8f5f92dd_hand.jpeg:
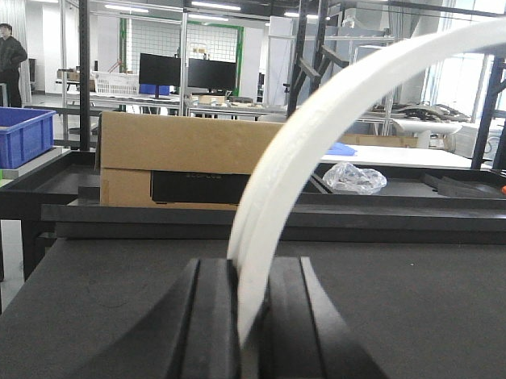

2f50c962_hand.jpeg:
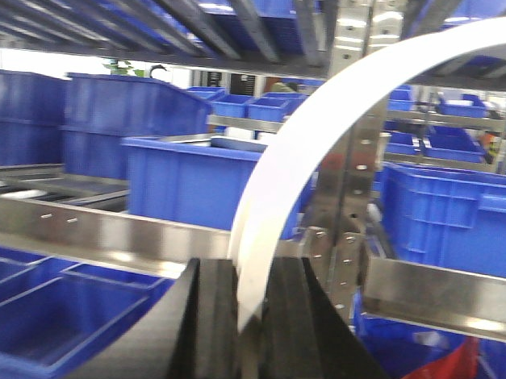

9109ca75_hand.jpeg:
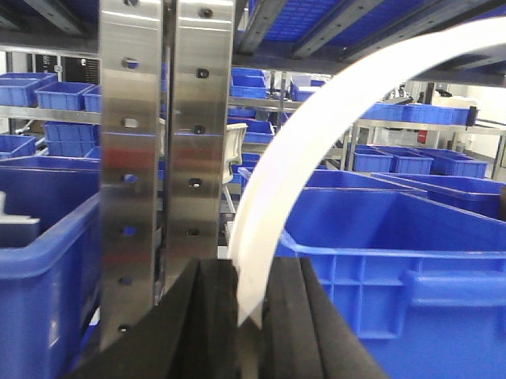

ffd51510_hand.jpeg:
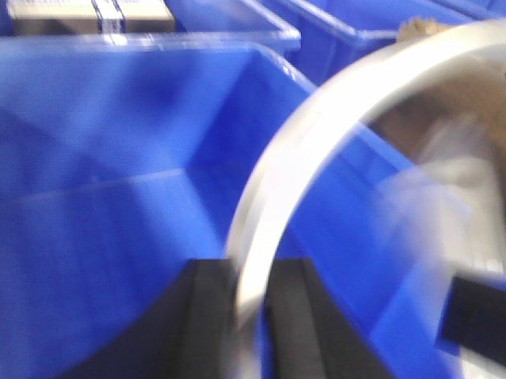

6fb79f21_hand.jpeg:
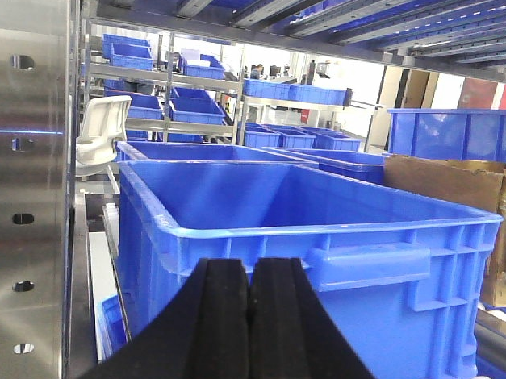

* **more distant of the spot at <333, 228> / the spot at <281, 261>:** the spot at <333, 228>
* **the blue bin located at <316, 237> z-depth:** 30.1 centimetres
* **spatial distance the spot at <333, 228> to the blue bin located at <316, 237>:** 1.5 centimetres
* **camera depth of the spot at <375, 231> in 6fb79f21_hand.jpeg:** 32.5 centimetres
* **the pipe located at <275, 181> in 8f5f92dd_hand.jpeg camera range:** 8.9 centimetres
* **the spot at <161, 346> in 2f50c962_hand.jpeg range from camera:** 7.5 centimetres
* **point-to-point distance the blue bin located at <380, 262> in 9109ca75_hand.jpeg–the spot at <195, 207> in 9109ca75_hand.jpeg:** 16.9 centimetres
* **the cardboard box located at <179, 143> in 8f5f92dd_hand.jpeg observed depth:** 90.2 centimetres
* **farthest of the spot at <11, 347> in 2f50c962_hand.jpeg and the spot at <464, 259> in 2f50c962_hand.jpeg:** the spot at <11, 347> in 2f50c962_hand.jpeg
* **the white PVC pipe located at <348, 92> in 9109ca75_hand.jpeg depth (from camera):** 11.0 centimetres
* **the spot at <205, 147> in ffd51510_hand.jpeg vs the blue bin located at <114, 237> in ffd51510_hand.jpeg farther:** the spot at <205, 147> in ffd51510_hand.jpeg
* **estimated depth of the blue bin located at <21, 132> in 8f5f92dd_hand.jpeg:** 137.3 centimetres
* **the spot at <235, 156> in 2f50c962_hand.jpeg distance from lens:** 75.2 centimetres
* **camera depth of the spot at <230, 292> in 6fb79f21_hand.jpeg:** 10.0 centimetres
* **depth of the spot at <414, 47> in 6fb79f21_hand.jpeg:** 126.0 centimetres
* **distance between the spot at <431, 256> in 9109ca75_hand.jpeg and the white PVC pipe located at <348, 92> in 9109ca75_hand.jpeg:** 28.9 centimetres
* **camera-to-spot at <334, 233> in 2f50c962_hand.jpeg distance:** 71.4 centimetres
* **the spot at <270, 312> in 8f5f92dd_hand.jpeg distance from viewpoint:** 8.5 centimetres
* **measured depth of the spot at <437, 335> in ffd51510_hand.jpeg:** 30.3 centimetres
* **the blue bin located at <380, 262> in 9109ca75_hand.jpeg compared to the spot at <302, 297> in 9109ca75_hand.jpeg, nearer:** the spot at <302, 297> in 9109ca75_hand.jpeg
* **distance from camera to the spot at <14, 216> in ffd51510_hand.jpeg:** 38.6 centimetres
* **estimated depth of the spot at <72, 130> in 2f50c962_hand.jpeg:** 112.6 centimetres
